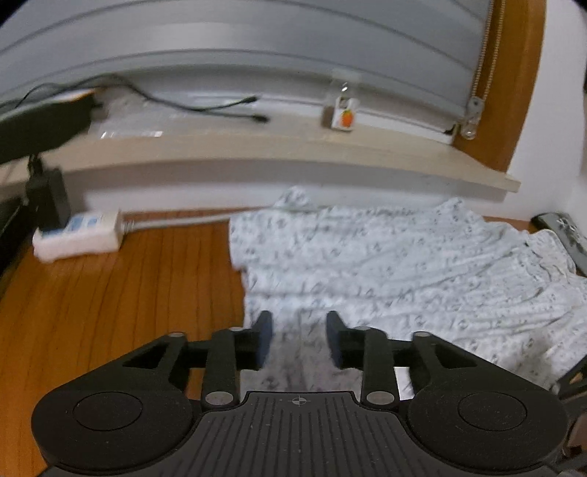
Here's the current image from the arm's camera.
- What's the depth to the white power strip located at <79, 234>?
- 9.1 in
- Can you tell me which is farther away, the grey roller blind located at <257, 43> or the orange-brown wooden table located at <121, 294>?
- the grey roller blind
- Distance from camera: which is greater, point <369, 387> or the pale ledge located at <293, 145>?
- the pale ledge located at <293, 145>
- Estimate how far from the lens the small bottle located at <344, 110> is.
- 13.0 in
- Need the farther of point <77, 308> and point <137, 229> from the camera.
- point <137, 229>
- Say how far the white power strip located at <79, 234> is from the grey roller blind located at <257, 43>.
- 12.7 in
